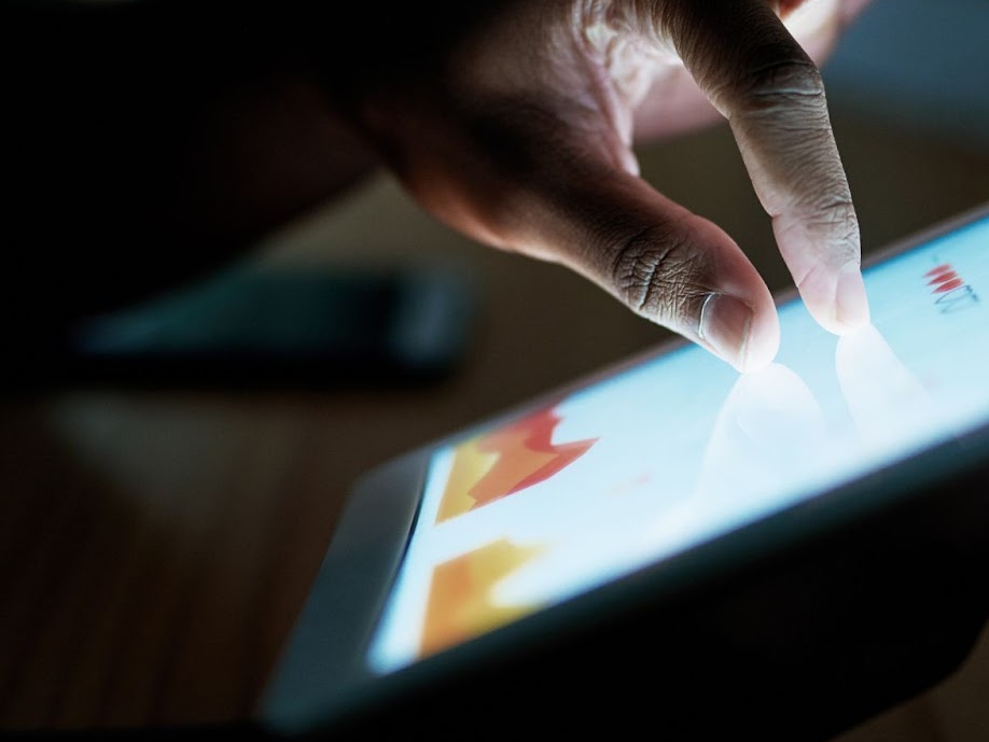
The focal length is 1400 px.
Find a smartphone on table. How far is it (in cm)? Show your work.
Position in the image: (283, 332)
Edge pixels: (59, 349), (473, 315)
Span in pixels = √((473 − 59)² + (349 − 315)²) = 415 px
True span ≈ 13.0 cm
Depth = focal length × true span / span in pixels = 1400 × 13.0 / 415 = 43.9 cm
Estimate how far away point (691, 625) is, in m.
0.230
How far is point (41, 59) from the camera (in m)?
0.415
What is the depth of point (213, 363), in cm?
42.9
